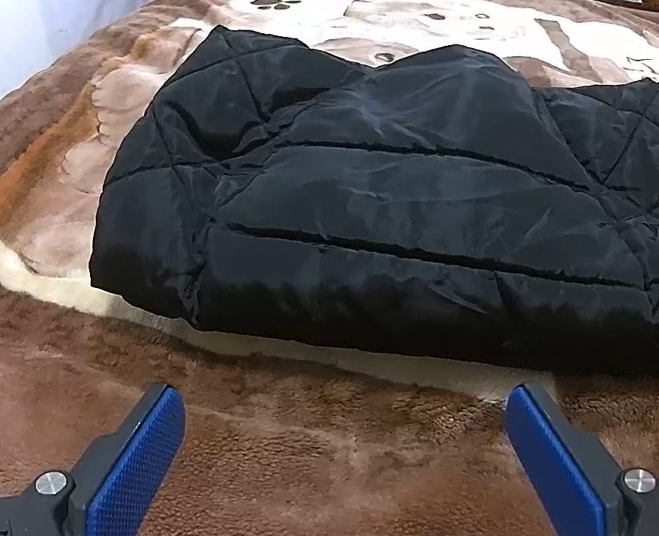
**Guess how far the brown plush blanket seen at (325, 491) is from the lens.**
Close to 24.5 cm.

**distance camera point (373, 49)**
That's 67.8 cm.

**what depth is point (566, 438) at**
I'd estimate 8.3 cm.

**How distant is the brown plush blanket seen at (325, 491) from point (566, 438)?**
Looks like 19.5 cm.

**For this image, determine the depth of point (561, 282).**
Somewhere near 25.8 cm.

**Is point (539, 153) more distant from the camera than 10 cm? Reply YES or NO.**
YES.

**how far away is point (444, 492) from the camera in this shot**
The depth is 24.1 cm.

